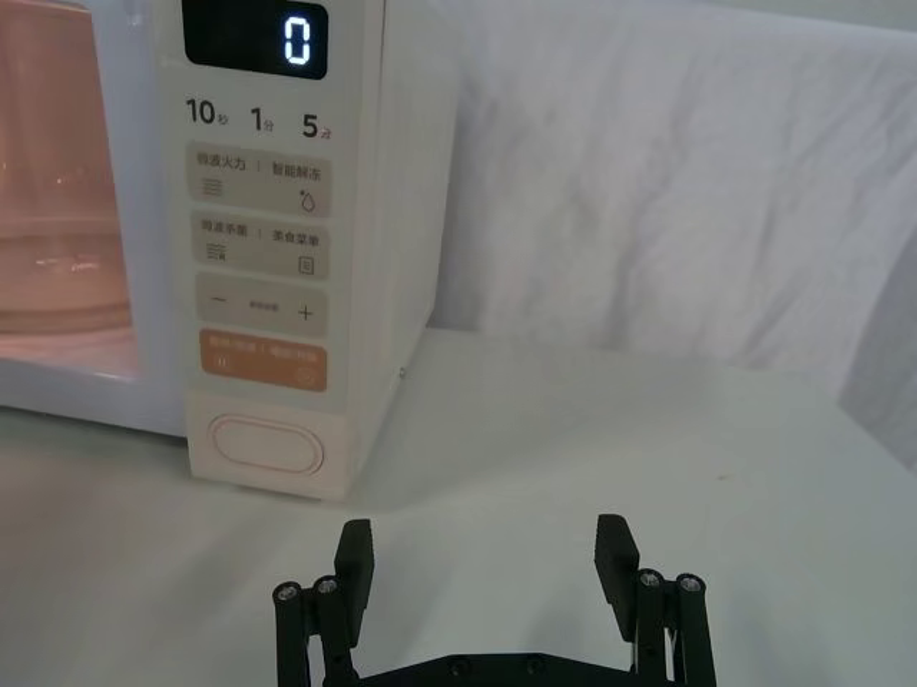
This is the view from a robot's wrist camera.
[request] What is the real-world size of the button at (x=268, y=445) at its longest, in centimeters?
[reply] It's about 5.6 centimeters long.
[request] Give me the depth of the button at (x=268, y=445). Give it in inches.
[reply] 10.7 inches.
